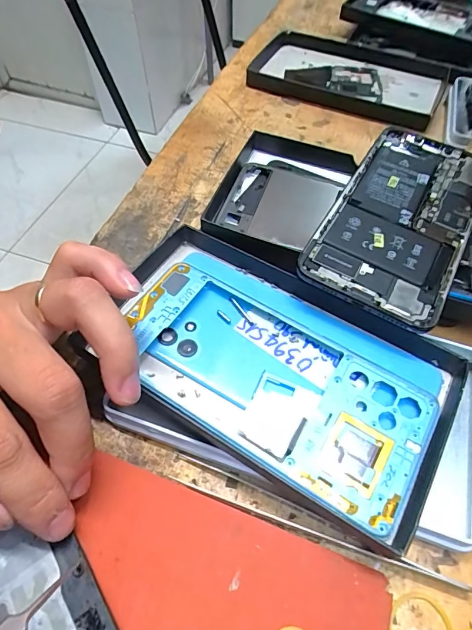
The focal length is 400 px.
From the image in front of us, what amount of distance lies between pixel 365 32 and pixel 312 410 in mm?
384

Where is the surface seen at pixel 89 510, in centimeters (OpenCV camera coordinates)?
(-6.6, 8.7, 18.1)

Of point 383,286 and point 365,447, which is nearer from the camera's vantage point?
point 365,447

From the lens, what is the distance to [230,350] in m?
0.21

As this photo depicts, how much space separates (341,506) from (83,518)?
4.40 inches

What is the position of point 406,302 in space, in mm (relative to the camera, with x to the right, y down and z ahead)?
(86, -6, 202)

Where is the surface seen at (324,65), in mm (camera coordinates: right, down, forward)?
(89, -251, 406)

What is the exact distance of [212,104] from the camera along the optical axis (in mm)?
367

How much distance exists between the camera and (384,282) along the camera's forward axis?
0.685 ft

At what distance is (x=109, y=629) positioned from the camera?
152 millimetres

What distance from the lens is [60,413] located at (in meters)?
0.15

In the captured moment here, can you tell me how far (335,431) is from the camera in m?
0.18

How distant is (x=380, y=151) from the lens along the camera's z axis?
0.861 feet

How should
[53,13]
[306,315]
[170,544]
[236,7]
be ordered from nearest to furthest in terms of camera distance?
[170,544] < [306,315] < [53,13] < [236,7]

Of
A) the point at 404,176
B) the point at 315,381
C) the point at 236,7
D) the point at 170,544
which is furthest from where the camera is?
the point at 236,7

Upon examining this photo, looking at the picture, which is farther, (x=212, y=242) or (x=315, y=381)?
(x=212, y=242)

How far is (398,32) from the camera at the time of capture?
346 millimetres

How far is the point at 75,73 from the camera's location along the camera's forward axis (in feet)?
4.47

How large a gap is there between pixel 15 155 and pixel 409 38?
140.3 cm

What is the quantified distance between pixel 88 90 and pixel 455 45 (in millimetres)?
1395

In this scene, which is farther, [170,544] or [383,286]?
[383,286]

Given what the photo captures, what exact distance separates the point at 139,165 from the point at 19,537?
1391 mm

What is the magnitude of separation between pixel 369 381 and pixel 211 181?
0.20 metres
